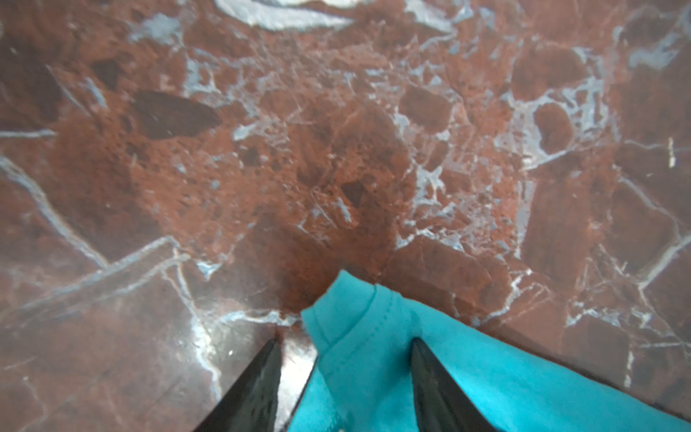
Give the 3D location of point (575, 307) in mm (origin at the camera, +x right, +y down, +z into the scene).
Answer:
(106, 39, 110)

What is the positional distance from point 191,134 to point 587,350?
19.1 centimetres

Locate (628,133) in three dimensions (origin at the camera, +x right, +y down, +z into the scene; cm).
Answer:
(12.1, -3.2, 10.2)

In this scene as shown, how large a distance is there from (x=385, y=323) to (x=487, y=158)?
7.3 cm

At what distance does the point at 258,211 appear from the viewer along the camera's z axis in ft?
0.295

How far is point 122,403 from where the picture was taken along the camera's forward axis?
93 millimetres

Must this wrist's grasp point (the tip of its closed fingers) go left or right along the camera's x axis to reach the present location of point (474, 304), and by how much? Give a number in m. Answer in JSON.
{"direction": "right", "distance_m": 0.057}

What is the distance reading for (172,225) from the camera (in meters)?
0.087

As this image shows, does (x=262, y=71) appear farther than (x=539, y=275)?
No

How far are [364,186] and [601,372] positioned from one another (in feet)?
0.473

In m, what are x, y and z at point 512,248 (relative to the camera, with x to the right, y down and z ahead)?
(0.072, 0.014, 0.103)

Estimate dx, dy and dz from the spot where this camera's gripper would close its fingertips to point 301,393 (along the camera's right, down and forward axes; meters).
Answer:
(-0.017, 0.019, 0.007)

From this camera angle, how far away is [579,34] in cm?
9.4

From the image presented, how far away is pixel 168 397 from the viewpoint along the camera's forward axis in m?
0.095

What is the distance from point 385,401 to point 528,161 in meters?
0.106

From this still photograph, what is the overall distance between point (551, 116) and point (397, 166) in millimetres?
66

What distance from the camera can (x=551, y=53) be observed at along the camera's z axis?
0.094 m

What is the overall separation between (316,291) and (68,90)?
0.104 meters

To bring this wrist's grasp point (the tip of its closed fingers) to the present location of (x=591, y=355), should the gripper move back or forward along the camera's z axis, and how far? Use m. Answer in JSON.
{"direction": "forward", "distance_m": 0.020}

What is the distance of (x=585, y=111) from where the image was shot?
99 mm

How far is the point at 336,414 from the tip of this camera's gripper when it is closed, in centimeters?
2.5

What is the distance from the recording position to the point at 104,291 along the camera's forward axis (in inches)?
3.44

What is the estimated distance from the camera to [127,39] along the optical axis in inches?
3.09
